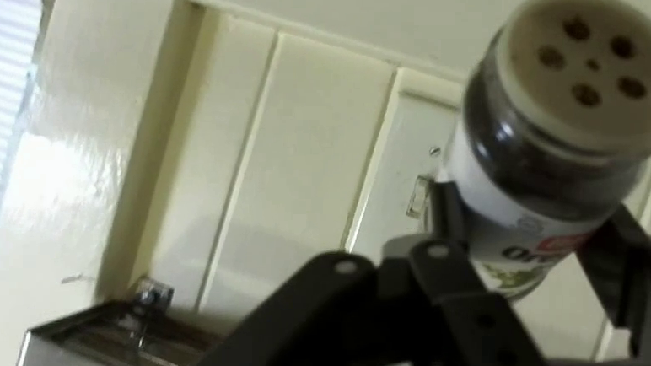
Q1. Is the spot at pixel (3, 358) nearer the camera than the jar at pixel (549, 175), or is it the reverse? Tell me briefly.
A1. Looks like the jar at pixel (549, 175).

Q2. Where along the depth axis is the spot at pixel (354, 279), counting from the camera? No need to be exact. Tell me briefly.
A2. Somewhere near 11 cm.

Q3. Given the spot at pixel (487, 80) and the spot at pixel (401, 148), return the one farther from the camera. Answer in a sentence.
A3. The spot at pixel (401, 148) is further.

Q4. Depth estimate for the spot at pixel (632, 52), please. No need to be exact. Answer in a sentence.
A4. It's 12 cm away.

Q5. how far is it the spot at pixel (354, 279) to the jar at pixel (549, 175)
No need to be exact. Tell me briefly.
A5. Estimated: 4 cm.

